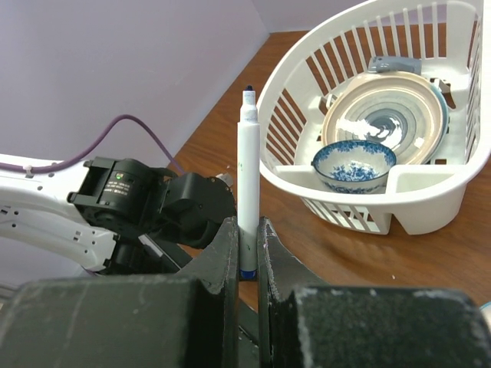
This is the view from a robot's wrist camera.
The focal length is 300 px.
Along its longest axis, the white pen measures 80 mm.
